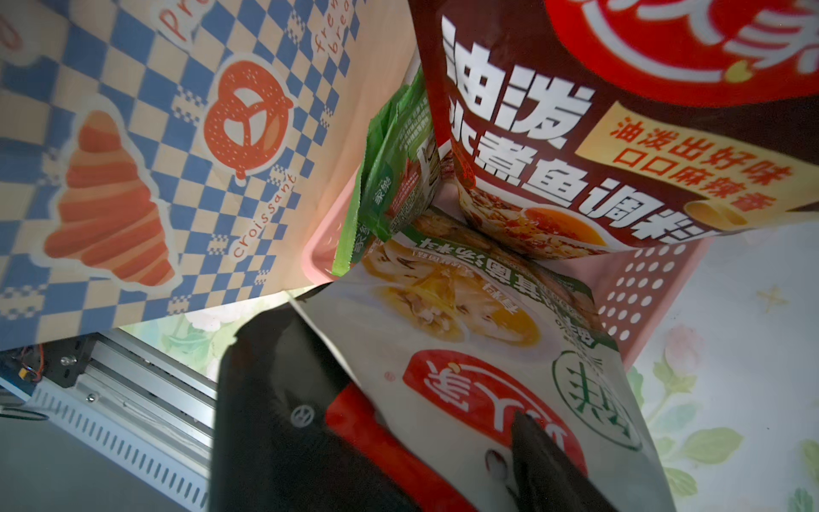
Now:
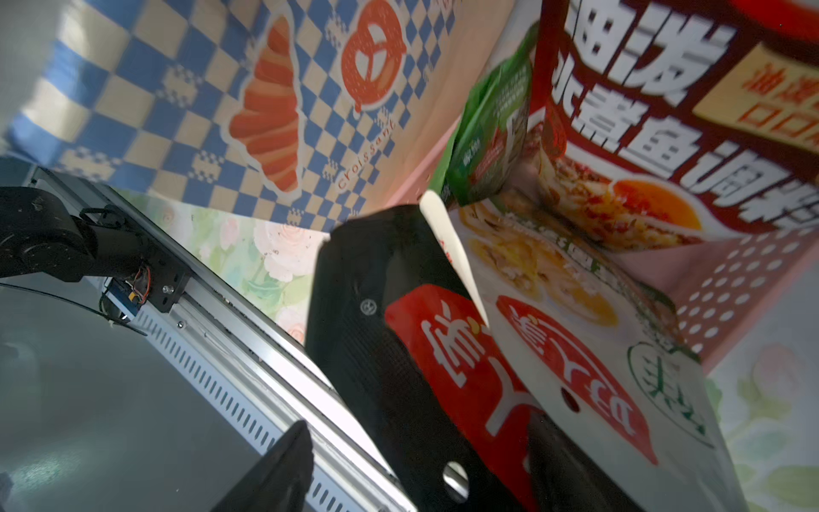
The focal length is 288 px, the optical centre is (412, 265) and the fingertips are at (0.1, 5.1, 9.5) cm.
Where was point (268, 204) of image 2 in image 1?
[134, 305]
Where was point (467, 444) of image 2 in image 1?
out of view
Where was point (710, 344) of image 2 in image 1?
[634, 332]
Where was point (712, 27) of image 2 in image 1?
[574, 87]
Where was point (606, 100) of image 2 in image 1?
[499, 144]
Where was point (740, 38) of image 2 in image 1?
[599, 96]
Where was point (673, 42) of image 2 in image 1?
[544, 98]
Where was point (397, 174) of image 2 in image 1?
[311, 220]
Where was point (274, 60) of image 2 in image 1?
[98, 161]
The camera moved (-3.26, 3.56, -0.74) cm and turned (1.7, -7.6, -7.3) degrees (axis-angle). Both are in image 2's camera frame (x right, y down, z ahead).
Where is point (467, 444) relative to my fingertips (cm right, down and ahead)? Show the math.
In image 1: out of view, so can't triangulate
Estimated depth ~ 8.3 cm
Right of the camera ~ 1.6 cm
Down from the camera ~ 4.8 cm
Offset = (right, down, depth) - fingertips = (1.6, 4.8, 8.3) - (0.1, 5.1, 9.5) = (1.5, -0.3, -1.2) cm
Between the fingers? yes
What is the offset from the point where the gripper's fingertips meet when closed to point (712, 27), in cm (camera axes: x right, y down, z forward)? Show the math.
In image 1: (574, 87)
Lens distortion: small
Without the rotation = (574, 87) rotated by (-1.7, 7.6, 7.3) degrees = (648, 108)
Shift in y = 108 - 27 = 81 px
Pixels from centre = 108 - 265 = -157 px
Depth = (focal length * move down - pixels from centre * move ahead) / shift = (288 * 3.56 - (-157) * (-0.74)) / 81 = (1025.28 - 116.18) / 81 = 909.1 / 81 = 11.2 cm
Right of the camera ~ 11.7 cm
Down from the camera ~ -8.6 cm
Offset = (right, down, depth) - fingertips = (11.7, -8.6, 11.2) - (0.1, 5.1, 9.5) = (11.6, -13.7, 1.7) cm
Between the fingers? no
